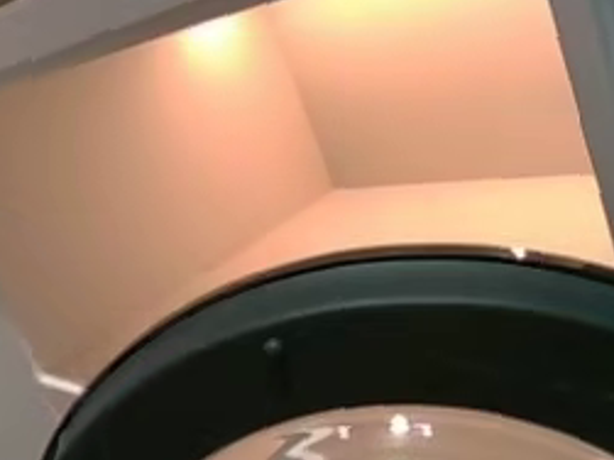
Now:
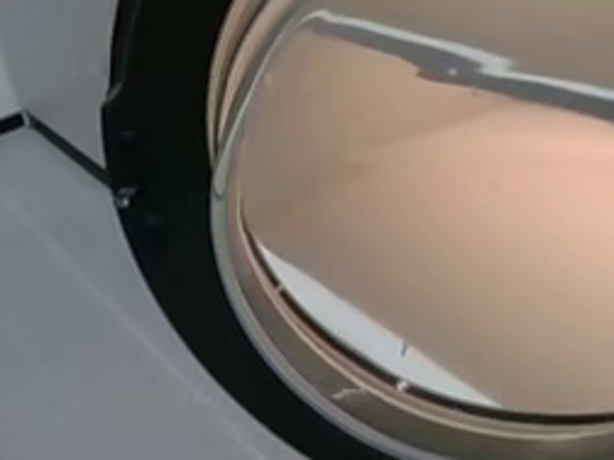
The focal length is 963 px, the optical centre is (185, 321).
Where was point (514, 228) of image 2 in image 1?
out of view
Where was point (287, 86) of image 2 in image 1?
out of view
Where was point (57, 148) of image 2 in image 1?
out of view
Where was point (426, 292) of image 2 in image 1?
out of view
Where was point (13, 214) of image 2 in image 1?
out of view
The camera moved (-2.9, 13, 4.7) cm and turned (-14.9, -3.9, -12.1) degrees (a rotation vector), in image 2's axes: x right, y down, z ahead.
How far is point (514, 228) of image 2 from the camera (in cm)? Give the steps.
Match in image 1: out of view, so can't triangulate
Estimated depth ≈ 39.0 cm
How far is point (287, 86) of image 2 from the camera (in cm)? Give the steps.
Match in image 1: out of view, so can't triangulate
Estimated depth ≈ 38.9 cm
